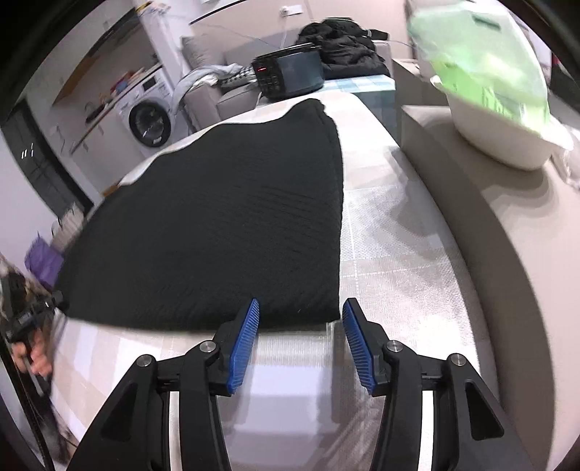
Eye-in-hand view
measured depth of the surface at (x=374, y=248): 16cm
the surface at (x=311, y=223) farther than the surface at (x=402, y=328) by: 5cm
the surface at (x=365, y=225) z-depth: 18cm
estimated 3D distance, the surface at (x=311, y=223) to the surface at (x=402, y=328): 10cm
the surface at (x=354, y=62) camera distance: 78cm
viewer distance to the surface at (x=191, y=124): 169cm
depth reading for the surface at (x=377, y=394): 6cm
